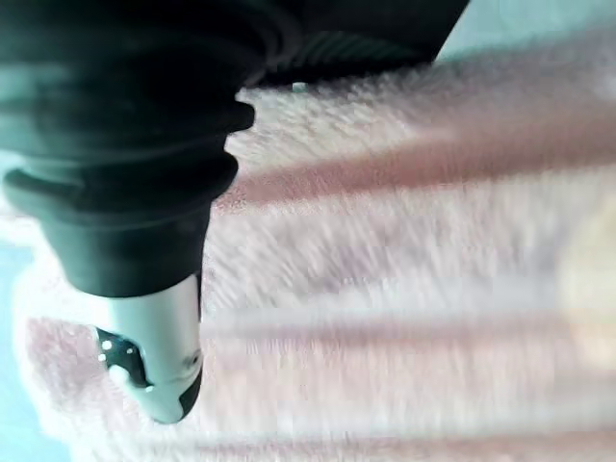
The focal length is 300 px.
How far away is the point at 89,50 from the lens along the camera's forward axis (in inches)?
2.19

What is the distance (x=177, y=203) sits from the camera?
6.4 cm

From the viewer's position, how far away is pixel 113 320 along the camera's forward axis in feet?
0.257

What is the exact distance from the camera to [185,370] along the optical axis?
91mm

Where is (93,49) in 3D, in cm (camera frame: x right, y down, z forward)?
(-3.6, -3.6, 5.6)

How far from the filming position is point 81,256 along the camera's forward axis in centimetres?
6.7

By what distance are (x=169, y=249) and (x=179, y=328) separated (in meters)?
0.026

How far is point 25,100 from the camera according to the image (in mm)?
52

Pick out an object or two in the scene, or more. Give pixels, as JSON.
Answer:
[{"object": "cloth", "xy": [405, 290]}]

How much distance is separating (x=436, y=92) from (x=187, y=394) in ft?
0.432

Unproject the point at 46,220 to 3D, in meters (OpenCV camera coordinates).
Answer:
(-0.051, -0.005, 0.063)

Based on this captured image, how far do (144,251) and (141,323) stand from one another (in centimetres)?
2.3

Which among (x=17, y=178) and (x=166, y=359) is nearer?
(x=17, y=178)

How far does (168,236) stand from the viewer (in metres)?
0.069

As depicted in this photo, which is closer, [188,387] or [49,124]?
[49,124]

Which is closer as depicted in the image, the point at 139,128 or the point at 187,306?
the point at 139,128

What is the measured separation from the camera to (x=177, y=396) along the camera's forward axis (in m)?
0.093

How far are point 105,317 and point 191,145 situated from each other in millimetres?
50
